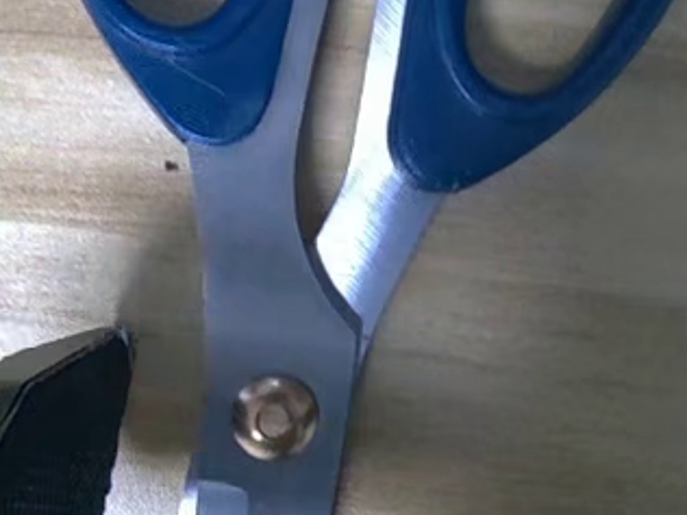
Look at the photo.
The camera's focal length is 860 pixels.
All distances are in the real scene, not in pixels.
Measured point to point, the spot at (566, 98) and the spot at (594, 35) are 1.1 centimetres apart.
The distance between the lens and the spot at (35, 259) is 10.9 centimetres.
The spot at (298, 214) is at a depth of 11.0 centimetres.
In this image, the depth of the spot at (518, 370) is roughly 11.5 centimetres.
